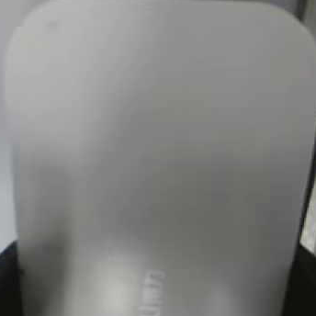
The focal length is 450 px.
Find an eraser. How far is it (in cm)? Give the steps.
Position in the image: (162, 152)
Endpoints: (15, 201), (301, 201)
Size in the image = 301 - 15 = 286 px
Real size ≈ 6.0 cm
Distance from the camera = focal length × real size / size in the image = 450 × 6.0 / 286 = 9.4 cm
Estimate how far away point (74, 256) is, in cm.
9.6
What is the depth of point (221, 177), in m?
0.09
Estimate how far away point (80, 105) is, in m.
0.09
